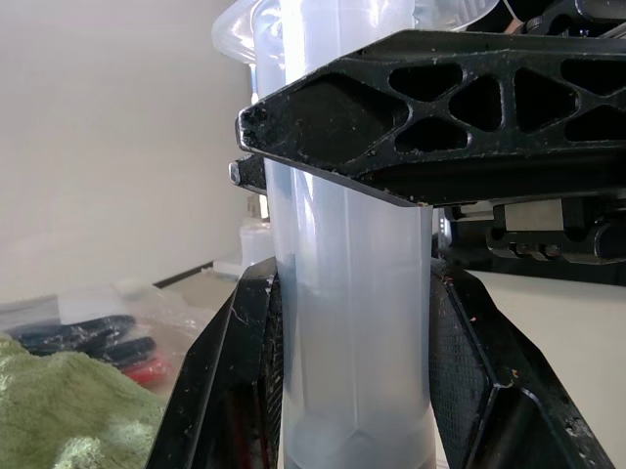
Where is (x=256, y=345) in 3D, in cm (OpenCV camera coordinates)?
(-0.9, 1.8, 6.5)

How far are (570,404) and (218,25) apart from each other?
10.7 centimetres

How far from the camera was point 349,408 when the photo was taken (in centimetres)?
8.1

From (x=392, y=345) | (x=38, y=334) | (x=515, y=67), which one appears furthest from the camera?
(x=38, y=334)

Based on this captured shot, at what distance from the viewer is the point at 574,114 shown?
0.184ft

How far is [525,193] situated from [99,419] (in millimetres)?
309

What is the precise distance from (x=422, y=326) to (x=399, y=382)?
0.041 feet

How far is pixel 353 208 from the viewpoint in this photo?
72mm

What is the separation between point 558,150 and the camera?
2.23 inches

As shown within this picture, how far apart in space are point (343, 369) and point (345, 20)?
68mm

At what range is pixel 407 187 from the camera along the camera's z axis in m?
0.061

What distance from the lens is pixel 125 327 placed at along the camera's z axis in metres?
0.358

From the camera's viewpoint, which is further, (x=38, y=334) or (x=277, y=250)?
(x=38, y=334)

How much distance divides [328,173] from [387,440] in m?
0.060

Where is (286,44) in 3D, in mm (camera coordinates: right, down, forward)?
(-5, -37, 75)

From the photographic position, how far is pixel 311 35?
72mm

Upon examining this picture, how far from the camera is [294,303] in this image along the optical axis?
0.082 meters

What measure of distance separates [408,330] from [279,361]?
0.028 meters

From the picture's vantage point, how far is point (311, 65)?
0.073 metres

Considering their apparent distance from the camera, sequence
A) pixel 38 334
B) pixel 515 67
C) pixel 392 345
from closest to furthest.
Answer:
pixel 515 67, pixel 392 345, pixel 38 334

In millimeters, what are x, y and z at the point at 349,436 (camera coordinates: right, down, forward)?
(8, 43, 82)
